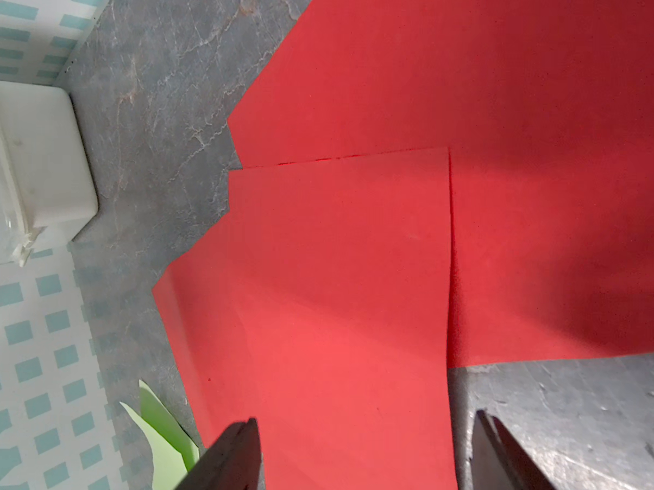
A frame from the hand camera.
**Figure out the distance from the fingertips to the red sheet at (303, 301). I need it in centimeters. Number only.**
11

